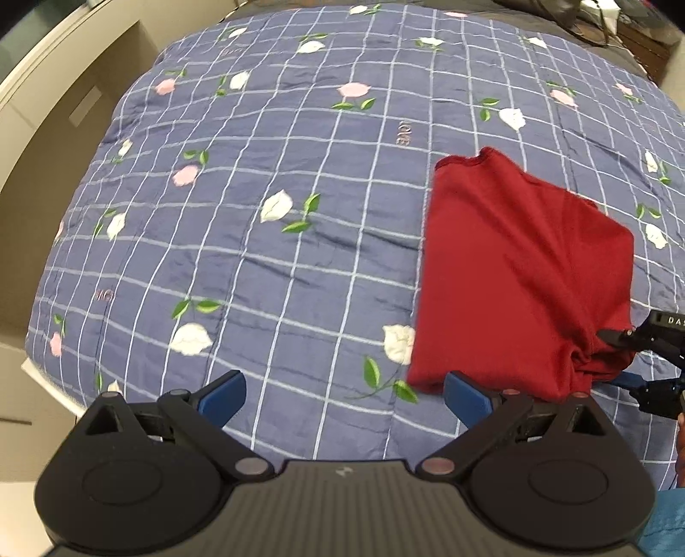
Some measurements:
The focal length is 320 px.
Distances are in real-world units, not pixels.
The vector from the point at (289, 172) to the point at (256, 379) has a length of 27.0 cm.
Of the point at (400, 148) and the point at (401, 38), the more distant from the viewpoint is the point at (401, 38).
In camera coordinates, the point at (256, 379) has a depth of 32.1 cm.
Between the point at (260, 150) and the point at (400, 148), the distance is 20.6 cm.
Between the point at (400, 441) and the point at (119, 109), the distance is 86.4 cm.
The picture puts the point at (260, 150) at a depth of 42.9 cm.
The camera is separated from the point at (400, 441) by 28.1 cm.
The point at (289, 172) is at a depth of 40.4 cm.
